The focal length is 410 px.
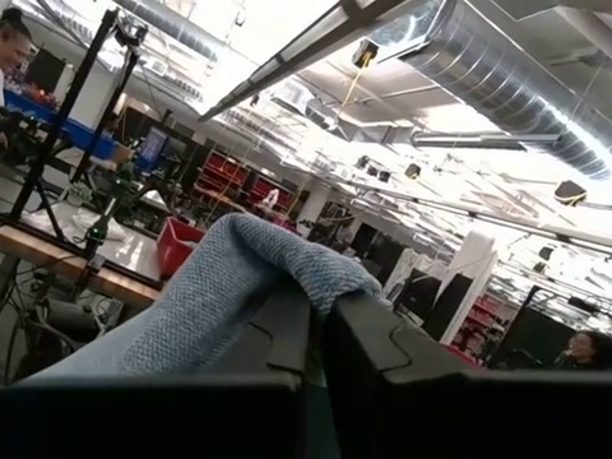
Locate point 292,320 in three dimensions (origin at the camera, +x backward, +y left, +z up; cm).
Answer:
(-7.6, 0.3, -1.7)

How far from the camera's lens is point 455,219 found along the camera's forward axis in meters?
5.335

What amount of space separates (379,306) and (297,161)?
17.135ft

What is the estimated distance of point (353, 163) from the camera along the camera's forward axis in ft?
17.546

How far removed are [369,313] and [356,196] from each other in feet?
17.435

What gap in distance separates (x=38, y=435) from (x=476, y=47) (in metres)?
3.001

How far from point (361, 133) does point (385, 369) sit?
5.495 metres

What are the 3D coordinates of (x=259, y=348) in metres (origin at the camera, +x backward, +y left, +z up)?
(-0.065, 0.007, -0.019)

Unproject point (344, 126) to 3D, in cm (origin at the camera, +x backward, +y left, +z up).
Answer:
(-535.6, -48.8, 131.1)

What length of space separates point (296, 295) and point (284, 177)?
5160 mm

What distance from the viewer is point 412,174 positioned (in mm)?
5365

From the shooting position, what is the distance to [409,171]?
5.369 m

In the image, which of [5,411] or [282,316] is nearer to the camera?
[5,411]

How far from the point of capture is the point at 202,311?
93 millimetres

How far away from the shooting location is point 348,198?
5.330 metres

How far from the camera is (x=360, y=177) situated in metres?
5.337

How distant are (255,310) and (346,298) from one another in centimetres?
2.3

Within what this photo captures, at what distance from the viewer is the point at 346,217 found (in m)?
5.273

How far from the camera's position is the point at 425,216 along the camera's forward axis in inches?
211.28
